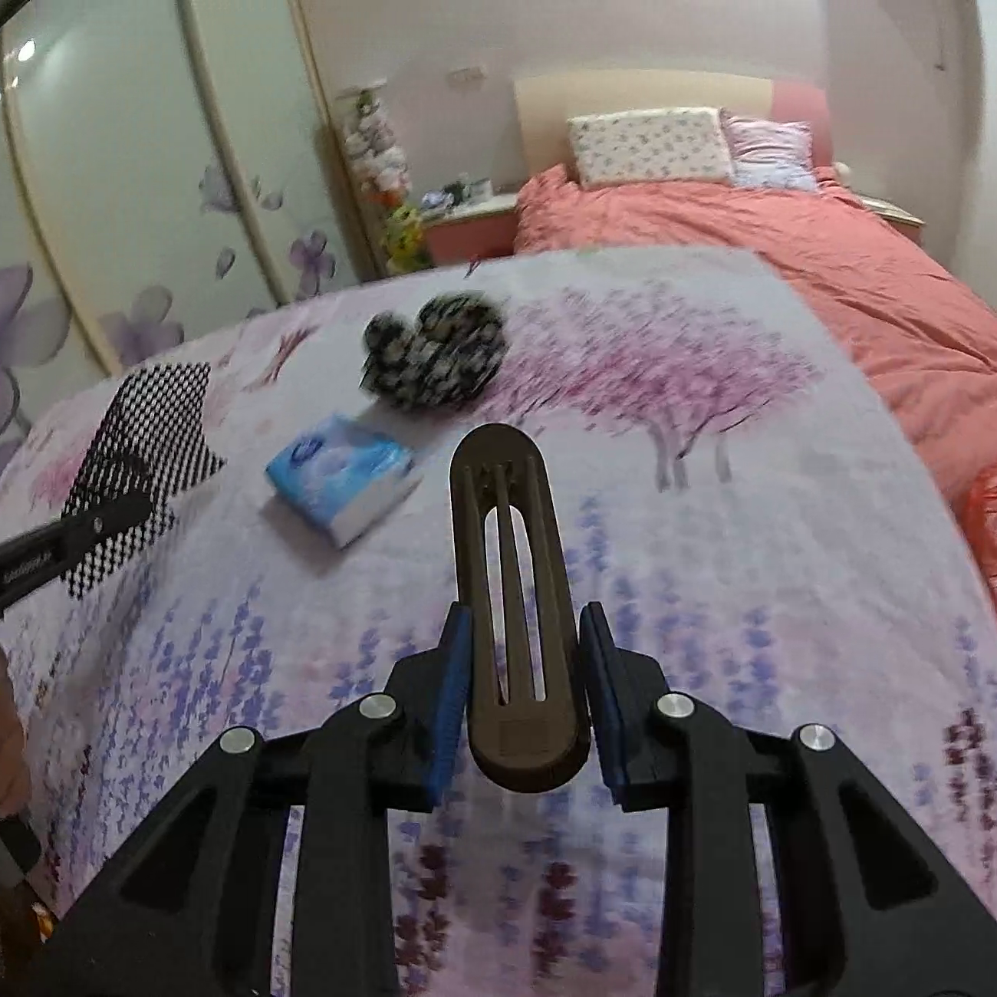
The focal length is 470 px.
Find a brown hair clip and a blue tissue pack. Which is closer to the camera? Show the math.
Brown hair clip: pixel (528, 745), depth ≈ 8.8 cm
Blue tissue pack: pixel (340, 472), depth ≈ 20.6 cm
Depths: 8.8 < 20.6
Answer: brown hair clip
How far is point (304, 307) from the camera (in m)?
0.440
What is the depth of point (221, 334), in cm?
45.6
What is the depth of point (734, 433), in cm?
21.3
